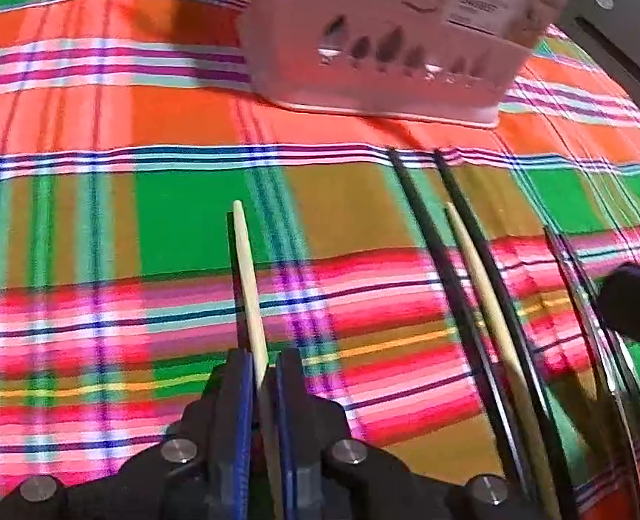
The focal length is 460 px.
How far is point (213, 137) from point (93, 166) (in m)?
0.049

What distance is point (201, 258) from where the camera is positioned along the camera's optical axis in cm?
14.2

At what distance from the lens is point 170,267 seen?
137mm

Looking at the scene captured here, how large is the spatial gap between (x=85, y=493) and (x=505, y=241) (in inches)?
7.12

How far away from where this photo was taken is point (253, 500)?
0.107 meters

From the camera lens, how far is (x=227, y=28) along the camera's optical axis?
0.225 meters

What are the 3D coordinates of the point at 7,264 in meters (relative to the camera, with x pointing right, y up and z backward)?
(-0.097, -0.002, -0.118)

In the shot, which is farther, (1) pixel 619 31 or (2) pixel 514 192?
(1) pixel 619 31

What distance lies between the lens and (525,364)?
154 millimetres

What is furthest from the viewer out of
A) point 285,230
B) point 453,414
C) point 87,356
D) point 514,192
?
point 514,192

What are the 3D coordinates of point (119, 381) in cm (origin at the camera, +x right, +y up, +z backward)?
(-5.4, -3.4, -11.3)

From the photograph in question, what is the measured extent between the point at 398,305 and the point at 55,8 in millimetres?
233

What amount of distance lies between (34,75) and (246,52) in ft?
0.351

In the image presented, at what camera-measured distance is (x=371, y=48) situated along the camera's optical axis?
187 millimetres

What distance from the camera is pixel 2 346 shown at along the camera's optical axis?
0.347ft

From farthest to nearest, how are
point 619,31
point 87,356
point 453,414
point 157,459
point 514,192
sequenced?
point 619,31, point 514,192, point 453,414, point 87,356, point 157,459

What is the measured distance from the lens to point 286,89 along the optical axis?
195 millimetres

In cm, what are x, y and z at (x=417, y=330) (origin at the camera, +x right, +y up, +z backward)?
(3.3, -2.4, -15.1)

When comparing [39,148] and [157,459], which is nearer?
[157,459]

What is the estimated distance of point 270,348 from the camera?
0.133 meters

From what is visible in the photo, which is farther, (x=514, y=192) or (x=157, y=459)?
(x=514, y=192)

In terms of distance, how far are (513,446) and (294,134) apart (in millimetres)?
147

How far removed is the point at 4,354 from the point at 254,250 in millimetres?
87
